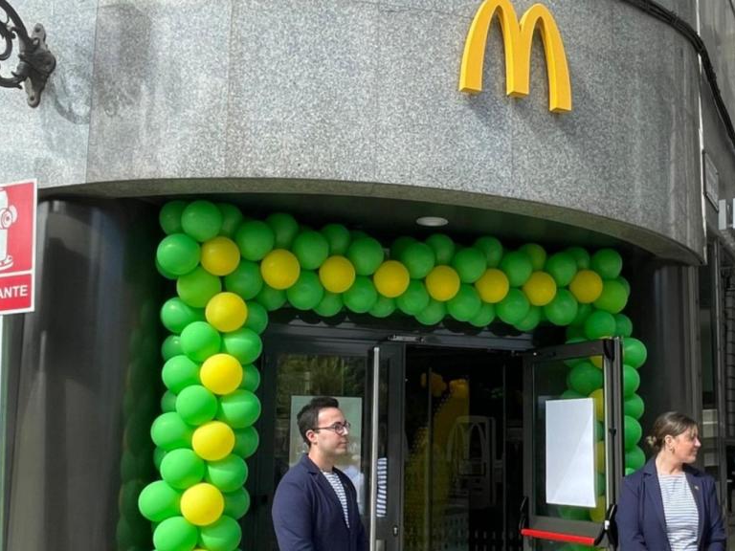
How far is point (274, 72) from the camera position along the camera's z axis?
614 cm

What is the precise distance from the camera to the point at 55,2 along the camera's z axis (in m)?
6.44

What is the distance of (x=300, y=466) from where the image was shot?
172 inches

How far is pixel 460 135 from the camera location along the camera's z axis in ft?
20.7

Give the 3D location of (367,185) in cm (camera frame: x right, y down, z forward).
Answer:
(0, -55, 613)

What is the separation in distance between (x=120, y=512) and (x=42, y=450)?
0.61 m

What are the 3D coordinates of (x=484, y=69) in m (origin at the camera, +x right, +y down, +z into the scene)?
(0.75, -1.32, 6.46)

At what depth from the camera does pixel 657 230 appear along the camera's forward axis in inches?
285

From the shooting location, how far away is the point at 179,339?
6.41 m

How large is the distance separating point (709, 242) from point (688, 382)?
1.76 metres

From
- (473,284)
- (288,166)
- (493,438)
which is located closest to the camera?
(288,166)

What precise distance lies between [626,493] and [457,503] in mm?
4161

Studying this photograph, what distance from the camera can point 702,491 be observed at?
17.7ft

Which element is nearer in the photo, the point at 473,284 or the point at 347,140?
the point at 347,140

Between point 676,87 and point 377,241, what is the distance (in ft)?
8.76

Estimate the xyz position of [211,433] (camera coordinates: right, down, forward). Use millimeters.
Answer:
(-923, 941, 6035)

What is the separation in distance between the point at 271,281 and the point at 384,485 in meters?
2.03

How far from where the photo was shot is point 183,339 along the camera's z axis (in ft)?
20.5

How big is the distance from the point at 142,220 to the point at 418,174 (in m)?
1.85

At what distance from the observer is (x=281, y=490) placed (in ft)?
14.1

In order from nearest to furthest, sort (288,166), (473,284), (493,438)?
(288,166) < (473,284) < (493,438)

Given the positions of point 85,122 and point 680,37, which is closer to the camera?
point 85,122

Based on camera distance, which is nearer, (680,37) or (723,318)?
(680,37)
